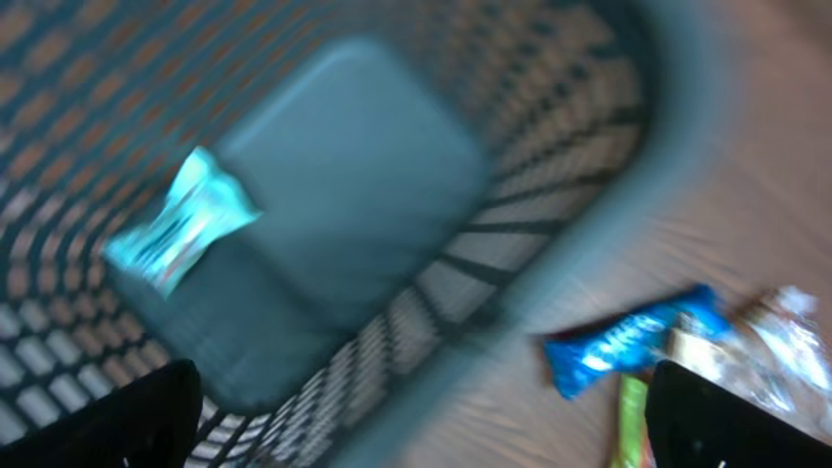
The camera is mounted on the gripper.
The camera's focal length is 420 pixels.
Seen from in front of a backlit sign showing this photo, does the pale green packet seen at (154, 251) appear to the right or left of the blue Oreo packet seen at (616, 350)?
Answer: Left
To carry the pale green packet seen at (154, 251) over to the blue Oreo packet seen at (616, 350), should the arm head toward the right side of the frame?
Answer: Yes
